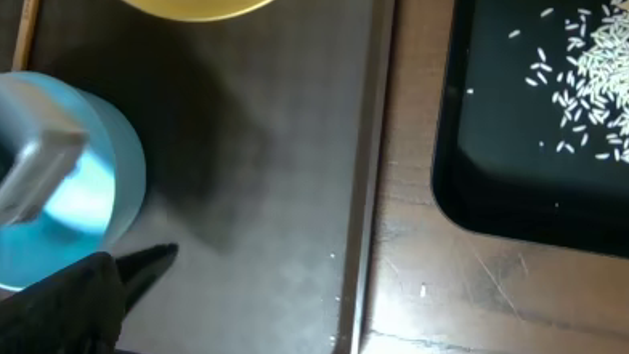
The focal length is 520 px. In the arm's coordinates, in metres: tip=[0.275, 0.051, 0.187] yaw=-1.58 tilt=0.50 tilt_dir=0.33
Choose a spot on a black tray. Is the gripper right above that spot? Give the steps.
Black tray: pixel (520, 191)
Spot straight below the gripper: (427, 191)
Error right in the picture ≈ 0.048 m
Error up in the picture ≈ -0.004 m
Picture right, in the arm's axes = (cos(yaw), sin(yaw)) = (cos(-1.58), sin(-1.58)) = (-0.009, -1.000)
Picture up, in the arm's axes = (-sin(yaw), cos(yaw)) = (1.000, -0.009)
Move = error right × picture right + error up × picture up = 0.048 × (-0.009, -1.000) + (-0.004) × (1.000, -0.009) = (-0.004, -0.048) m
Target = tip + move = (0.275, 0.051) + (-0.004, -0.048) = (0.271, 0.003) m
Length of the move = √((-0.004)² + (-0.048)²) = 0.048 m
Lined up (within 0.02 m)? 0.048 ≥ 0.02, so no
